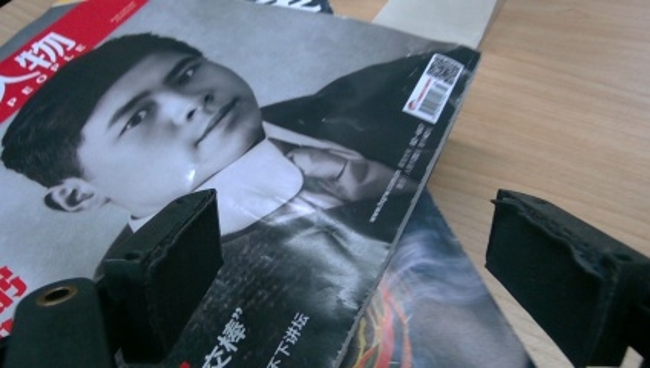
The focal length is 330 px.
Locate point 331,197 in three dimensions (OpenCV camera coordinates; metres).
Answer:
(0.003, 0.005, 0.120)

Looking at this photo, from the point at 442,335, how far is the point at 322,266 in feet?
0.135

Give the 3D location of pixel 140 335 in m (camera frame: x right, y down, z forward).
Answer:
(-0.034, 0.028, 0.062)

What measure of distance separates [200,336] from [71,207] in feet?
0.299

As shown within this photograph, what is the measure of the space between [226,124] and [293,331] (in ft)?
0.297

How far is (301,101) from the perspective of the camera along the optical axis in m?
0.145

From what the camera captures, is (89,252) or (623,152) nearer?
(89,252)

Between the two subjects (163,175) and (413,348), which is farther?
(163,175)

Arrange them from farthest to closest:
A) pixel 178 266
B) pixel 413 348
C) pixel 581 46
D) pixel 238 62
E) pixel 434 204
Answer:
pixel 581 46 → pixel 238 62 → pixel 434 204 → pixel 413 348 → pixel 178 266

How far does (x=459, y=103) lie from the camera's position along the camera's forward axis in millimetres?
140

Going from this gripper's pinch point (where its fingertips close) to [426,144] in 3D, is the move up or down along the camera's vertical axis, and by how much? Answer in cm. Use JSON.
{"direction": "up", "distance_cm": 2.1}

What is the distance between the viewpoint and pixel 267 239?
11.6 cm

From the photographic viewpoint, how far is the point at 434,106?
0.137 metres

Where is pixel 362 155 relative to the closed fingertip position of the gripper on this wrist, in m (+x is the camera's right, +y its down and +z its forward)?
(0.006, -0.017, 0.014)

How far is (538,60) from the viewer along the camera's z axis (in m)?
0.217

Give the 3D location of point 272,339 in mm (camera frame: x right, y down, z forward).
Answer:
(-16, 47, 100)

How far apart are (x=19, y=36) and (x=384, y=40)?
0.231 m

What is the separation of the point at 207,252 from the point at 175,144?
0.264ft

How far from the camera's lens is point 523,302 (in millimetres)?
79

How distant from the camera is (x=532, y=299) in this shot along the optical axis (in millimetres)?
76

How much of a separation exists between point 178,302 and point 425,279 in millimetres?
74

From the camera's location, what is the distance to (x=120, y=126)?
157 mm

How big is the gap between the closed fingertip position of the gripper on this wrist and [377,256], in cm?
2.0

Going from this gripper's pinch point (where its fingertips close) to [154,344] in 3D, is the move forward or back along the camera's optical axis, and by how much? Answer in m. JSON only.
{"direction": "back", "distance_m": 0.050}

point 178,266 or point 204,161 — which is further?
point 204,161

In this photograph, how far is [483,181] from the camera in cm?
17.8

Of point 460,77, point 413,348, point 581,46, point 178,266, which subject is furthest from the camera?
point 581,46
